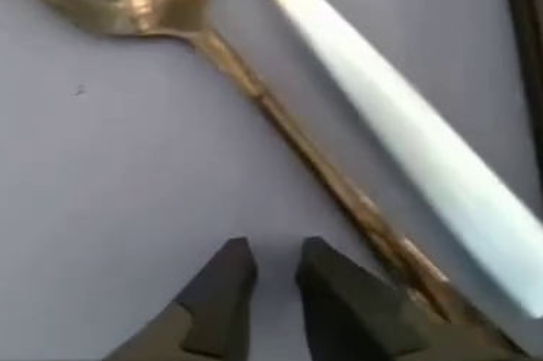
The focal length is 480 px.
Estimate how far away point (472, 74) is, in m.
0.10
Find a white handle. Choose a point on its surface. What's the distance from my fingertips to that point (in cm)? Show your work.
Where the fingertips would meet: at (262, 273), depth ≈ 10.9 cm
White handle: at (507, 240), depth ≈ 9.4 cm
Forward = object depth - fingertip depth = 9.4 - 10.9 = -1.5 cm
Right of the fingertips ≈ 4.7 cm
Down from the fingertips ≈ -0.9 cm
Straight-line distance = sqrt(forward^2 + right^2 + down^2) = sqrt((-1.5)^2 + 4.7^2 + (-0.9)^2) = 5.0 cm
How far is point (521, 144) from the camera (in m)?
0.10
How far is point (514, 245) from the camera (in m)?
0.09
